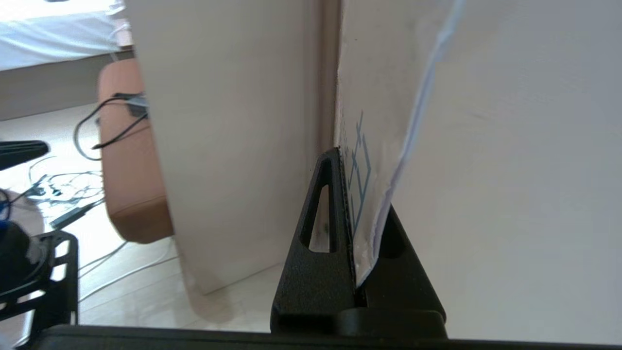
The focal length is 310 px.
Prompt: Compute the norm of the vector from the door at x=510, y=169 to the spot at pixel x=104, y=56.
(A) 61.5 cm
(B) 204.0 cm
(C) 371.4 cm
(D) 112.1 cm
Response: (B)

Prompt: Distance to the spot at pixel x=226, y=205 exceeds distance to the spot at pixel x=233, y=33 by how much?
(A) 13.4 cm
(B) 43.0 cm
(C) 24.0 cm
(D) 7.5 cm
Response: (C)

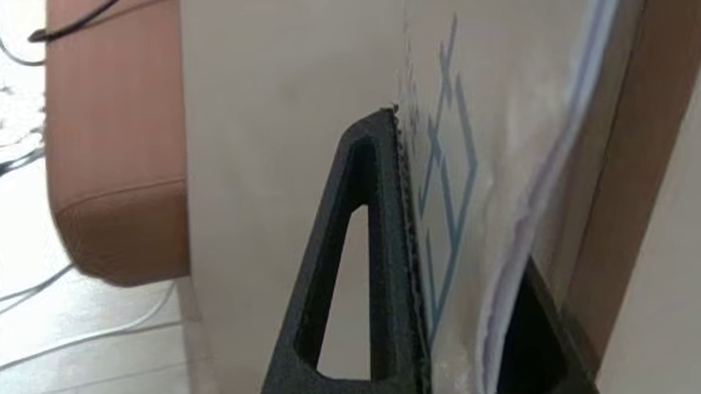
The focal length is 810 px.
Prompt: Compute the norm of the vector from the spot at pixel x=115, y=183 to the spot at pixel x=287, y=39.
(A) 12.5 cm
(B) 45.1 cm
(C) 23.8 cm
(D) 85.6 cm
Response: (C)

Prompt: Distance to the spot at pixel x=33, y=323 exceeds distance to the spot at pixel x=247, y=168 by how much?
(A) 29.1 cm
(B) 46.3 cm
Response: (B)

